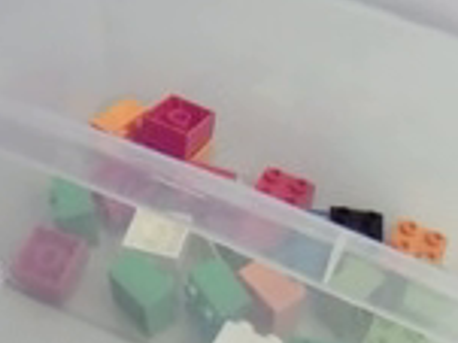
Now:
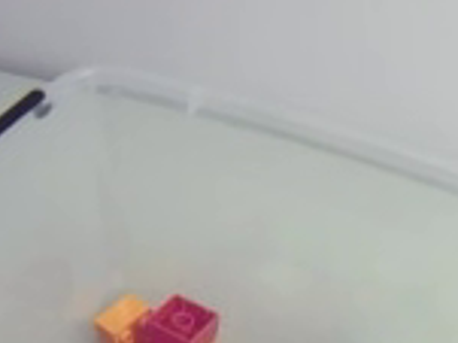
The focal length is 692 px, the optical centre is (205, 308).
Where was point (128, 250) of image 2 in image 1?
[127, 53]
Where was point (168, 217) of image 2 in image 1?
[167, 15]
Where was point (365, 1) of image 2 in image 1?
out of view
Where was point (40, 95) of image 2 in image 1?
out of view
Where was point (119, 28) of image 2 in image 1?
out of view
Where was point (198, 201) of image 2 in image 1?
out of view
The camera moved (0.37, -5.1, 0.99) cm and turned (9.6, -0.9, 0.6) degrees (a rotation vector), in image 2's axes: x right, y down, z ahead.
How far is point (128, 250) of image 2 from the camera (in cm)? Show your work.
Match in image 1: (127, 53)
Lens distortion: too large to triangulate
Depth by eye ≈ 40.4 cm
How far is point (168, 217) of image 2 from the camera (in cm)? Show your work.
Match in image 1: (167, 15)
Lens distortion: too large to triangulate
Depth by eye ≈ 37.3 cm
